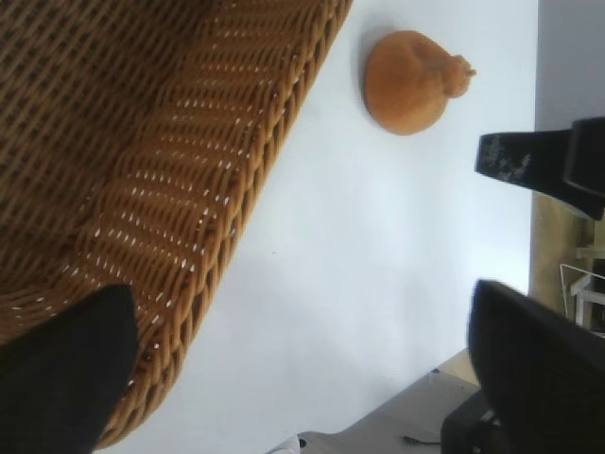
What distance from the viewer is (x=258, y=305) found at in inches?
13.43

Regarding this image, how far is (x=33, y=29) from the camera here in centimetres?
21.8

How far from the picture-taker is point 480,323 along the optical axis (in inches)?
4.66

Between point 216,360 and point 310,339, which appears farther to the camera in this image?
point 310,339

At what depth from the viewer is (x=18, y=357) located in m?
0.08

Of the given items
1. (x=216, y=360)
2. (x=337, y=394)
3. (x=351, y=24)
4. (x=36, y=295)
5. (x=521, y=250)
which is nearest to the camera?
(x=36, y=295)

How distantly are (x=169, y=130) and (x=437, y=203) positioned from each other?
1.023 feet

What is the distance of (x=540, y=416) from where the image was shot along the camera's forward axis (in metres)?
0.09

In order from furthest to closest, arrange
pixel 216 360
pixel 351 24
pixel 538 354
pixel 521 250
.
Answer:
pixel 521 250, pixel 351 24, pixel 216 360, pixel 538 354

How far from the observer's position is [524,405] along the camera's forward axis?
100mm

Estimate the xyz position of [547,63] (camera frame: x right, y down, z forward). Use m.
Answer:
(0.299, -0.188, 0.616)

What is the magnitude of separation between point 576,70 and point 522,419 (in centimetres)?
65.2

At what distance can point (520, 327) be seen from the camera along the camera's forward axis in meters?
0.10

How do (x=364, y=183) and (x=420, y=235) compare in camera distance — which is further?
(x=420, y=235)

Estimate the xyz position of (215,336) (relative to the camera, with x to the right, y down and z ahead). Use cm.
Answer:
(-6.1, 7.9, 31.8)

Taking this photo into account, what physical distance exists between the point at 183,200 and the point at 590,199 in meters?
0.19

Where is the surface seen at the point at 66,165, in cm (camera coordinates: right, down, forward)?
(-11.4, -2.3, 23.2)

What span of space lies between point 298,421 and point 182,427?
0.11m

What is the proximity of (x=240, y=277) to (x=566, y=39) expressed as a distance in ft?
1.76

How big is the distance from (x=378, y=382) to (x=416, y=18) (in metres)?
0.33

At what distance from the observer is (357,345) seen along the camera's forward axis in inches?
16.71

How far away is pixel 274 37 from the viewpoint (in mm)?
237
